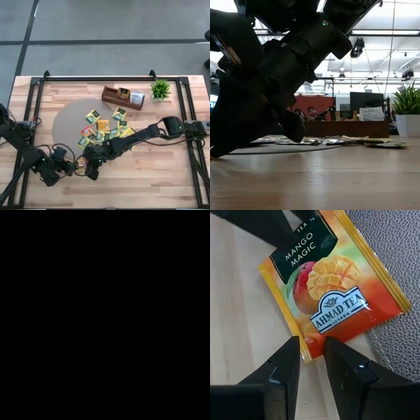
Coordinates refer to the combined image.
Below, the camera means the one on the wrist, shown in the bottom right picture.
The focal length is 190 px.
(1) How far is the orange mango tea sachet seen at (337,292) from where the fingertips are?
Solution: About 33 millimetres from the orange mango tea sachet seen at (337,292).
